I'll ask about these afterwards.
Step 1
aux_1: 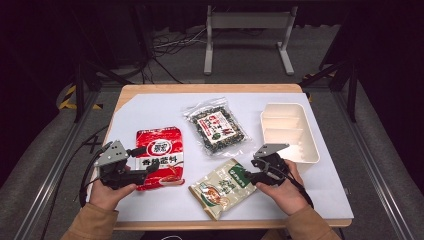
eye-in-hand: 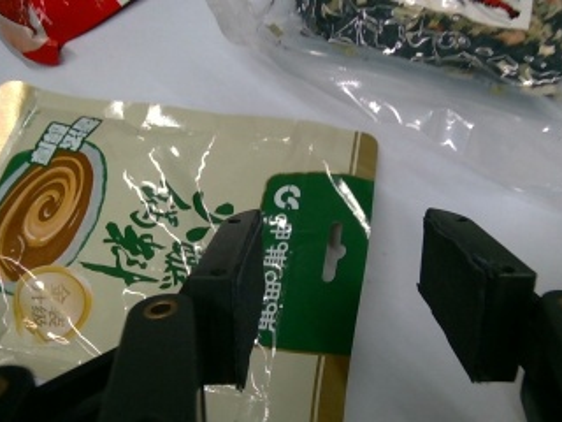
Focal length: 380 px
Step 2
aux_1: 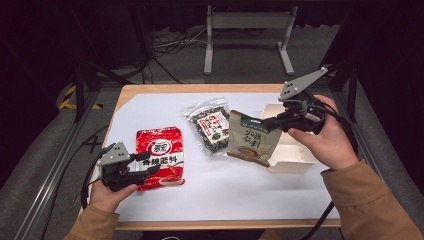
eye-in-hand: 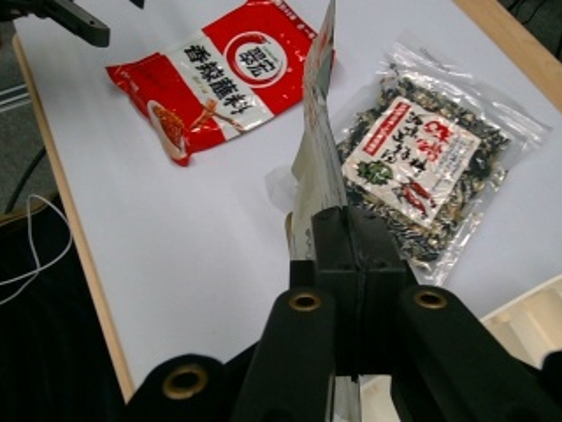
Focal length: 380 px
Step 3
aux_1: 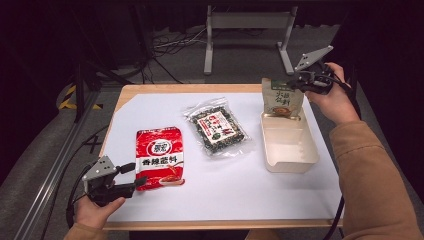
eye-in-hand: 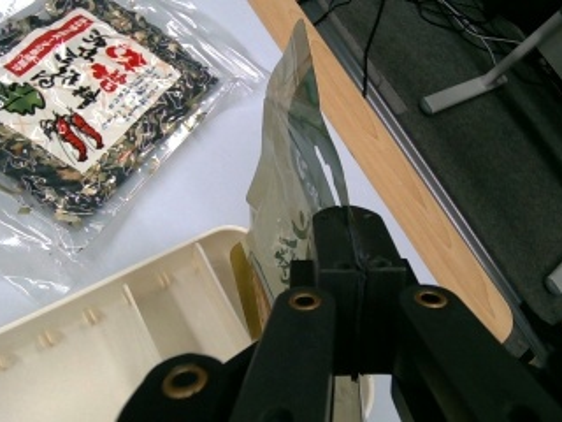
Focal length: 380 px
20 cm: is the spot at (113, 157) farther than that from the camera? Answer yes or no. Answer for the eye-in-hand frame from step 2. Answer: Yes
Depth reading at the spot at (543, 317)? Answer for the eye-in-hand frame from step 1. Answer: 6.1 cm
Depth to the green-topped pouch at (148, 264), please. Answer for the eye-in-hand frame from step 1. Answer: 15.7 cm
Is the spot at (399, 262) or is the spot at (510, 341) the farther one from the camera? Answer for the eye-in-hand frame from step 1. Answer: The spot at (399, 262)
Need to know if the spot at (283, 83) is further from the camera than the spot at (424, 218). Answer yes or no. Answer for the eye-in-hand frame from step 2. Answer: Yes
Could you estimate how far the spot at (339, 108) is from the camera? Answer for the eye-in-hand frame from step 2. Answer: 41.4 cm
